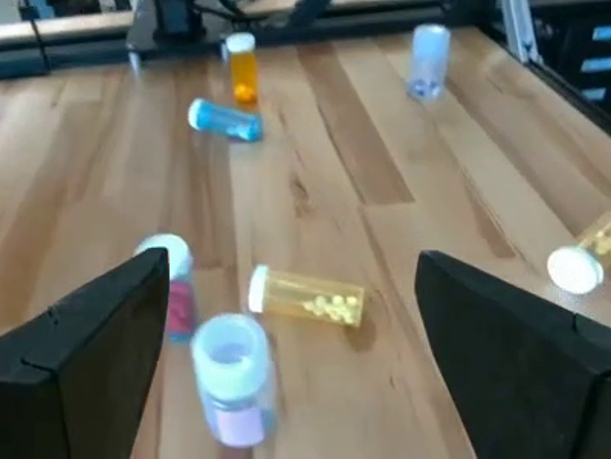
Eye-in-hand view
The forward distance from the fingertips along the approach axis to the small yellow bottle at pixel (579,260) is 16.2 centimeters.
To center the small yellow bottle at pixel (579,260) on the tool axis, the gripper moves 17.9 centimeters to the right and 8.4 centimeters down.
